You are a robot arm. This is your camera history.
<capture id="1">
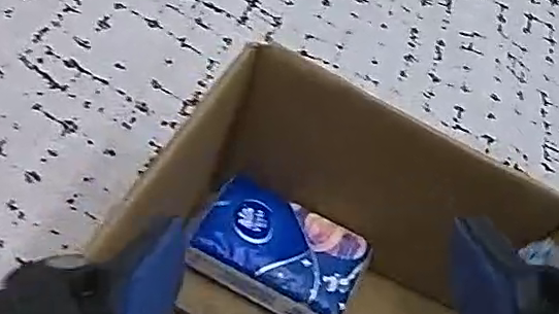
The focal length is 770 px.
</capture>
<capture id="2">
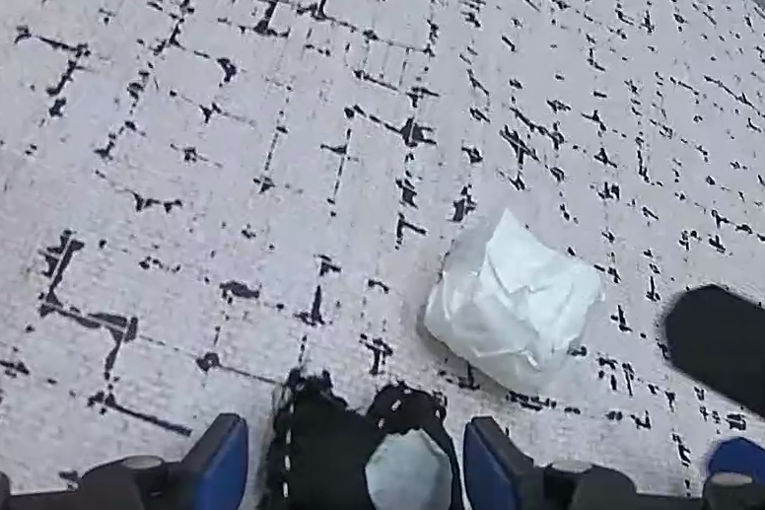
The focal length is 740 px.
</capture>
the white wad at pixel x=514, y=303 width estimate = 4.3 centimetres
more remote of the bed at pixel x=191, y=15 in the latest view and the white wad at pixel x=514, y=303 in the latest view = the bed
